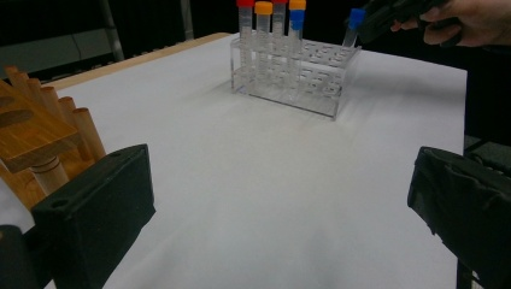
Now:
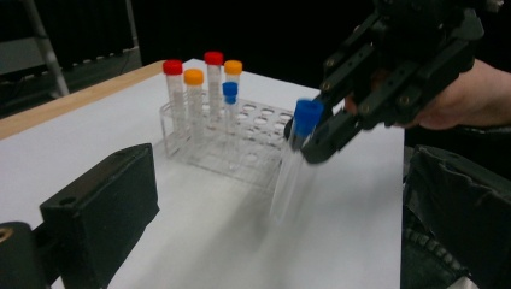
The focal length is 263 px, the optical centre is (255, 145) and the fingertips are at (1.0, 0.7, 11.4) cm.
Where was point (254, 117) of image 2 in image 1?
[316, 49]
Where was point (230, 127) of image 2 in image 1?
[294, 52]
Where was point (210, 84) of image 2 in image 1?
[276, 17]
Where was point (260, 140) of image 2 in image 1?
[322, 63]
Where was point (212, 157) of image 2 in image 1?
[275, 87]
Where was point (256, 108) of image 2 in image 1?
[316, 46]
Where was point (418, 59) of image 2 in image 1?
out of view
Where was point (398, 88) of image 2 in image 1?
out of view
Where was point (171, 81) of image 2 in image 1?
[242, 12]
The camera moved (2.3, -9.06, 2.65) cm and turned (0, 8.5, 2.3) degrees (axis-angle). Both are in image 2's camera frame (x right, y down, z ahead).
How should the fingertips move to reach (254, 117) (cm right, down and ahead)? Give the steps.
Match in image 1: (316, 49)
Lens distortion: small
With the camera's turn undone = (316, 49) rotated by (0, -8.5, -2.3) degrees = (272, 50)
Parallax in y = 50 - 117 = -67 px
Pixels from centre = 50 - 145 = -95 px
Depth = (focal length × move down - pixels from centre × move ahead) / parallax = (263 × (-9.06) - (-95) × 2.65) / (-67) = (-2382.78 - (-251.75)) / (-67) = -2131.03 / (-67) = 31.8 cm
Right of the camera = (x - centre x) × depth / focal length = (254 - 255) × 31.8 / 263 = -0.1 cm
Down from the camera = (y - centre y) × depth / focal length = (117 - 145) × 31.8 / 263 = -3.4 cm
From the fingertips = (right, down, depth) - fingertips = (-0.1, -3.4, 31.8) - (1.0, 0.7, 11.4) = (-1.1, -4.1, 20.4) cm
Between the fingers? no
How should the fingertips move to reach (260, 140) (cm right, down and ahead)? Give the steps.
Match in image 1: (322, 63)
Lens distortion: small
With the camera's turn undone = (322, 63) rotated by (0, -8.5, -2.3) degrees = (278, 63)
Parallax in y = 63 - 140 = -77 px
Pixels from centre = 63 - 145 = -82 px
Depth = (focal length × move down - pixels from centre × move ahead) / parallax = (263 × (-9.06) - (-82) × 2.65) / (-77) = (-2382.78 - (-217.3)) / (-77) = -2165.48 / (-77) = 28.1 cm
Right of the camera = (x - centre x) × depth / focal length = (260 - 255) × 28.1 / 263 = 0.5 cm
Down from the camera = (y - centre y) × depth / focal length = (140 - 145) × 28.1 / 263 = -0.5 cm
From the fingertips = (right, down, depth) - fingertips = (0.5, -0.5, 28.1) - (1.0, 0.7, 11.4) = (-0.5, -1.2, 16.7) cm
Between the fingers? no
